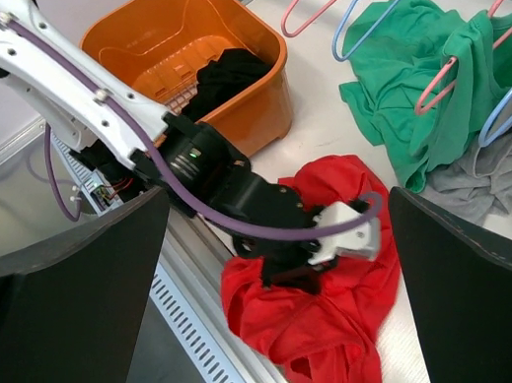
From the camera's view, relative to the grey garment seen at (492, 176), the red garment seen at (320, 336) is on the left.
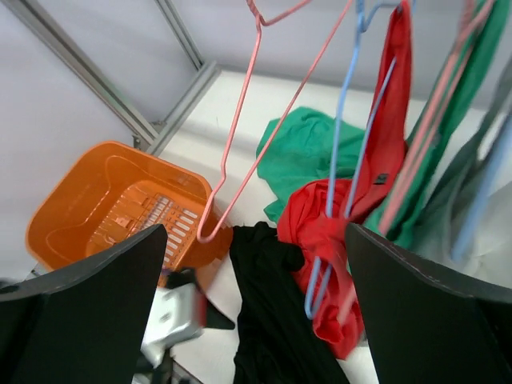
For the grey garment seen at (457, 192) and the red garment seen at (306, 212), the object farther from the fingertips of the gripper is the red garment.
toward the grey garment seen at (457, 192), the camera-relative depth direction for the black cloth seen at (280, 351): closer
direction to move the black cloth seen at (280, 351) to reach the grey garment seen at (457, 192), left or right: right
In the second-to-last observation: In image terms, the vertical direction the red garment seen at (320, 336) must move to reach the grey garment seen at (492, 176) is up.
